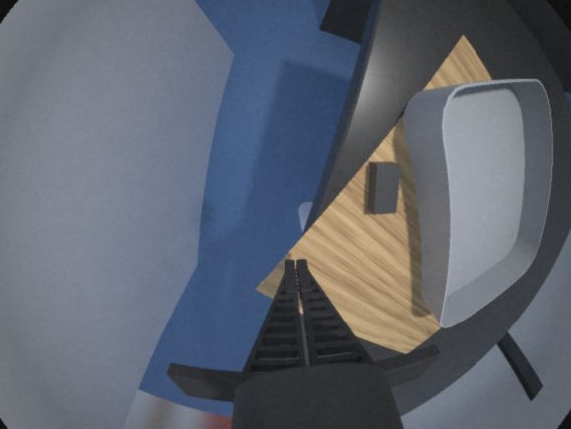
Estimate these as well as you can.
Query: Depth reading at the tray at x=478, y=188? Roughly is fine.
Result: Approximately 15 centimeters
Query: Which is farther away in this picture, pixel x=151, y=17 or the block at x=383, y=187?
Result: Pixel x=151, y=17
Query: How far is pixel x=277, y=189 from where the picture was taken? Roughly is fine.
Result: Approximately 100 centimeters
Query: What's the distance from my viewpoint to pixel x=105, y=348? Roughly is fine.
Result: Approximately 30 centimeters
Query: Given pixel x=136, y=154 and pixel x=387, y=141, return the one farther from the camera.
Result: Pixel x=136, y=154
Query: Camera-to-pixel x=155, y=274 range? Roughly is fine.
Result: Approximately 60 centimeters
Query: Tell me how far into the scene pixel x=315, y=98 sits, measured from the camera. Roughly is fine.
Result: Approximately 84 centimeters
